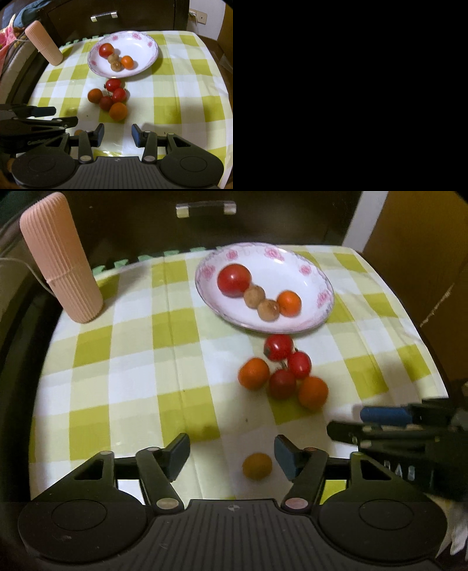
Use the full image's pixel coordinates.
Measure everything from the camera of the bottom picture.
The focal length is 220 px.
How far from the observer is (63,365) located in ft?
0.71

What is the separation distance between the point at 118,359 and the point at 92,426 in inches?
3.24

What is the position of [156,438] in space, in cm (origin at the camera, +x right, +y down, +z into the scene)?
(-7.2, 4.9, 19.7)

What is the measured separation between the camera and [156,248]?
0.994 ft

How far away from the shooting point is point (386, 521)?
42 millimetres

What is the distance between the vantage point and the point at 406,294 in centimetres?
56.0

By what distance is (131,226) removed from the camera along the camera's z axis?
0.817 feet

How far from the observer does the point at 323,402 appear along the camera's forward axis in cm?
20.6

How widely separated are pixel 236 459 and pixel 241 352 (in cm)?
11.8

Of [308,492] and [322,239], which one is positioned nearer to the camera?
[308,492]

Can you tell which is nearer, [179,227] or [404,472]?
[404,472]

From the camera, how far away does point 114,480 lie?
0.07m

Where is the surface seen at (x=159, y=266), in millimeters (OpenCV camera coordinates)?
(-115, -192, 294)

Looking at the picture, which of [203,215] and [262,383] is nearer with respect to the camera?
[262,383]

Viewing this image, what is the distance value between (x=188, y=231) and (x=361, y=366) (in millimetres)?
334

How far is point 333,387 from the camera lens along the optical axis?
0.23 meters

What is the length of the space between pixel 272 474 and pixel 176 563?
0.17m
